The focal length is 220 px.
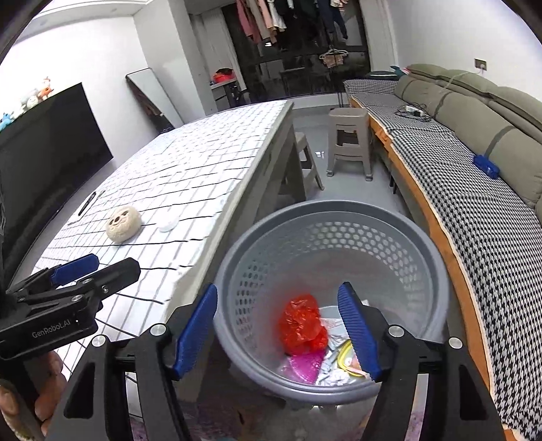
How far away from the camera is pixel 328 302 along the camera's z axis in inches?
16.67

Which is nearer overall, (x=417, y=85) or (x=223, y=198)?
(x=223, y=198)

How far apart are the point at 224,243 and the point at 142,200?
0.290 meters

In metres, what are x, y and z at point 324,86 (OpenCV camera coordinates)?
(0.879, -2.288, 3.112)

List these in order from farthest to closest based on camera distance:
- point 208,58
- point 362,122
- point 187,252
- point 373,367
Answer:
point 208,58 > point 362,122 > point 187,252 > point 373,367

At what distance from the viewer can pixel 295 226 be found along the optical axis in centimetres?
33.1

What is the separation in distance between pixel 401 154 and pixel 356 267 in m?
0.903

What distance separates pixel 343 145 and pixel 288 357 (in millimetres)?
1528

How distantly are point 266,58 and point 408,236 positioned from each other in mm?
3857

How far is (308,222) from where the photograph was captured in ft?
1.087

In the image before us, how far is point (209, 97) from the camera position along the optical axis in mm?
2338

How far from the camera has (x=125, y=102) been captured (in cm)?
163.1

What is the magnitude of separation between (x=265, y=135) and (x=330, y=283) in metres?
0.391

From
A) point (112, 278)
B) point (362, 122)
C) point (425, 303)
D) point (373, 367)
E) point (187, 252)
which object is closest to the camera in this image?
point (373, 367)

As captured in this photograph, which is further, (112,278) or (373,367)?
(112,278)

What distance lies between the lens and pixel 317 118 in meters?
3.016

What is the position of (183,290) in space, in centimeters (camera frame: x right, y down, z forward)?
(-9.2, 7.2, 20.8)

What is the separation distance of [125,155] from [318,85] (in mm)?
3083

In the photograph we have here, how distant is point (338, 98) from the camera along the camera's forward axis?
3.191 meters

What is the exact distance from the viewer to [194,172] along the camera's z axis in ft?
1.509

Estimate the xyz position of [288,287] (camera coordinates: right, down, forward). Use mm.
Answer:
(30, 118, 371)

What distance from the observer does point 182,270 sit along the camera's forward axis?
0.742ft

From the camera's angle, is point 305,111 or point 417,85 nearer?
point 417,85
